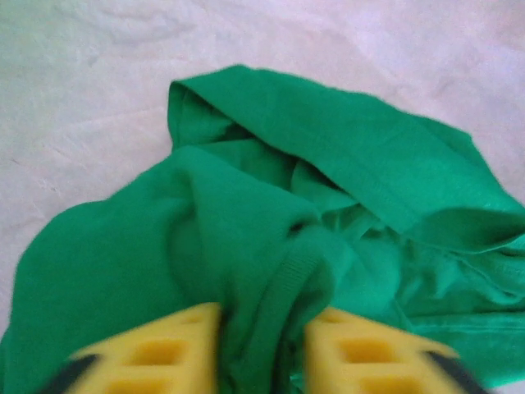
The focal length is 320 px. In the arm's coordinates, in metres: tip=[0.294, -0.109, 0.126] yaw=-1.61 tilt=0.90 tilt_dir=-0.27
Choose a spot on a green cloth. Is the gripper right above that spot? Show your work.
Green cloth: pixel (271, 328)
Where the gripper would land: (260, 320)
Offset right in the image ≈ -0.003 m
Offset up in the image ≈ -0.003 m
Image right, in the arm's axes = (cos(yaw), sin(yaw)) = (cos(-1.61), sin(-1.61)) = (-0.039, -0.999)
Image up, in the arm's axes = (-sin(yaw), cos(yaw)) = (0.999, -0.039)
Move = offset right × image right + offset up × image up = -0.003 × (-0.039, -0.999) + (-0.003) × (0.999, -0.039) = (-0.003, 0.003) m
New position = tip + move = (0.294, -0.109) + (-0.003, 0.003) = (0.291, -0.106) m
Distance to move = √((-0.003)² + 0.003²) = 0.004 m
Lined up (within 0.02 m)? 0.004 < 0.02, so yes
